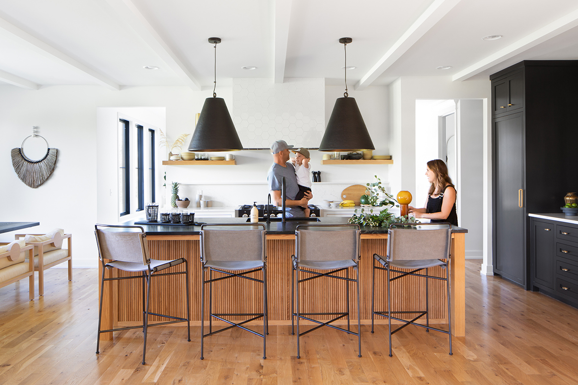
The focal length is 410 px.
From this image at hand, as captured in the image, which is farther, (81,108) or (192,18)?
(81,108)

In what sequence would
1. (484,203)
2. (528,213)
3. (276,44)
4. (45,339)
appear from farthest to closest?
(484,203), (528,213), (276,44), (45,339)

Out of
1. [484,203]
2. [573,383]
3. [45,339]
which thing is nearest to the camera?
[573,383]

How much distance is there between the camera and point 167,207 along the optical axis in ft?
20.6

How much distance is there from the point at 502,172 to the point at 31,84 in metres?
6.61

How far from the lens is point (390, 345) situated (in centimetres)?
298

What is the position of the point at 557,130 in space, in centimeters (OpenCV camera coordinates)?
(308, -71, 470)

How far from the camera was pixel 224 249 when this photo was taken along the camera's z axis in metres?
2.93

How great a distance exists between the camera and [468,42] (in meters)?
4.22

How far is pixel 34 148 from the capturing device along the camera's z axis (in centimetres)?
606

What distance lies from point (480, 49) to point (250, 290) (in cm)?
355

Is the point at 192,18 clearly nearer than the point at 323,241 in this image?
No

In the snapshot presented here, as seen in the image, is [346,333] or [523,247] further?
[523,247]

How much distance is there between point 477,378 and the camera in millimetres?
2646

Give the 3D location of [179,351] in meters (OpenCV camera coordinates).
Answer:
(-0.84, 1.22, 3.10)

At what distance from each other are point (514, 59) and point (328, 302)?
11.6 feet

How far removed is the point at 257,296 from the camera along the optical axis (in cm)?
358

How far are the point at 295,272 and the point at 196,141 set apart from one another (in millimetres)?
1469

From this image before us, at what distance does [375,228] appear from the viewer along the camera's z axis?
3.38m

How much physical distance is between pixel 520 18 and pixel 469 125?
279cm

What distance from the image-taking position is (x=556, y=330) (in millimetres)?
3490

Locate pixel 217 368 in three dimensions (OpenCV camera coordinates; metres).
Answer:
(-0.50, 1.22, 2.81)

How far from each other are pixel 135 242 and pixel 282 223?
1.31 m
